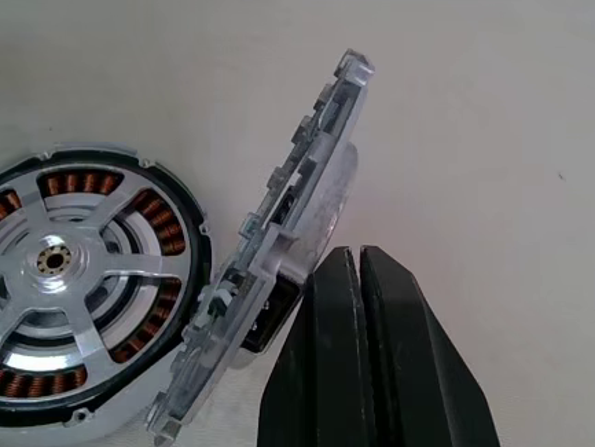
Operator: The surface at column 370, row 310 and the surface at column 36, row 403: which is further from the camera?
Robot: The surface at column 36, row 403
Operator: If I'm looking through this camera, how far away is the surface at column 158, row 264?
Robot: 6.6 in
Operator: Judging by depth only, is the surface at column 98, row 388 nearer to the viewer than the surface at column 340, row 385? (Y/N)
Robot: N
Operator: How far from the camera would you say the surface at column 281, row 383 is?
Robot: 2.8 in
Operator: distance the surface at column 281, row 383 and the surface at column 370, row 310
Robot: 0.7 in
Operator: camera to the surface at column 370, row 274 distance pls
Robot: 3.3 in
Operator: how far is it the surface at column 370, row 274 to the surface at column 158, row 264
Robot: 3.9 in
